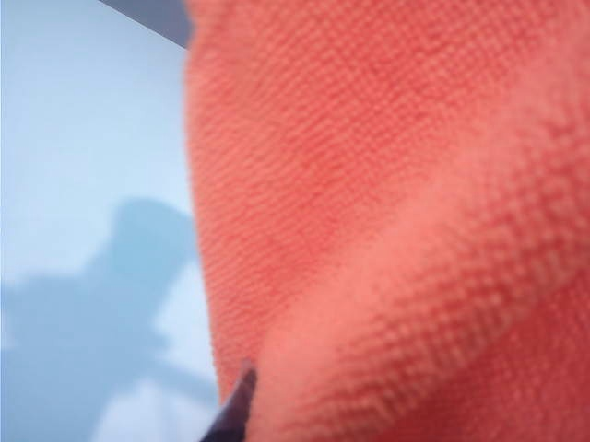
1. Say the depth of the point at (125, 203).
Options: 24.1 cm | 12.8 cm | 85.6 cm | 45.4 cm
45.4 cm
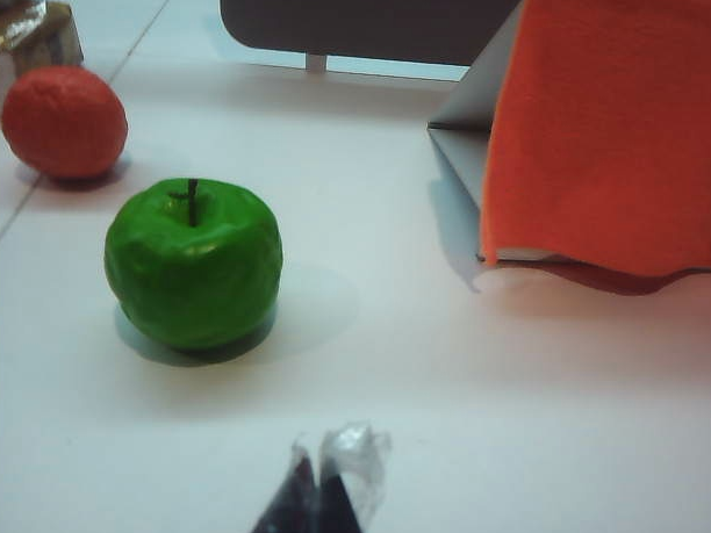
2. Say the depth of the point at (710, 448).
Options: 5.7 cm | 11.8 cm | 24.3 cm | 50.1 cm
24.3 cm
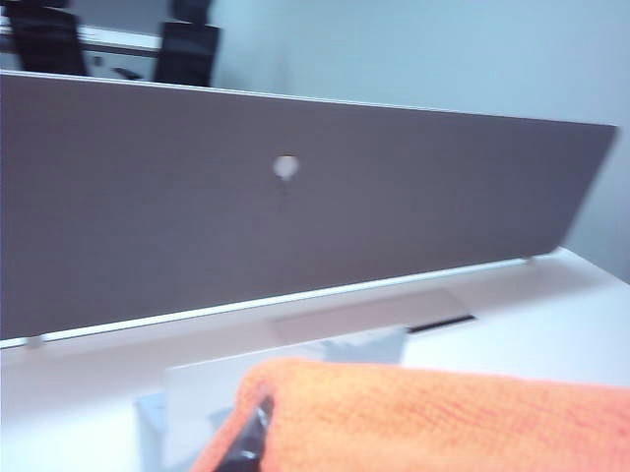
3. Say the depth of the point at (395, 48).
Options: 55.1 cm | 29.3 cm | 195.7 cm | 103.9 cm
195.7 cm
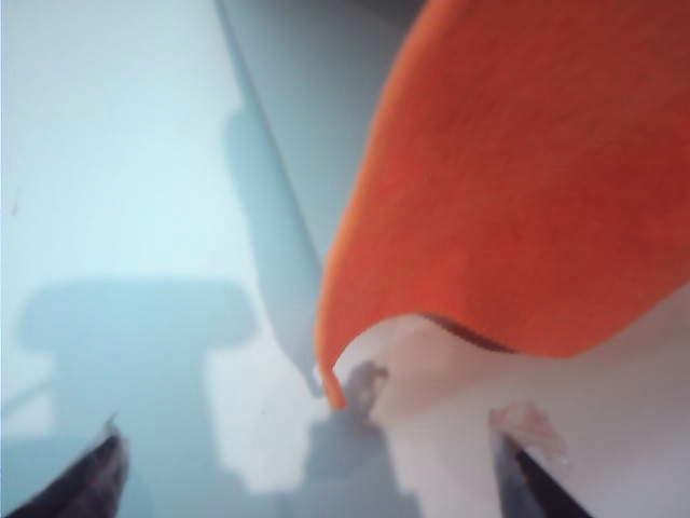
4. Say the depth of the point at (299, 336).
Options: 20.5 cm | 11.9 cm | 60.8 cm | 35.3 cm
20.5 cm
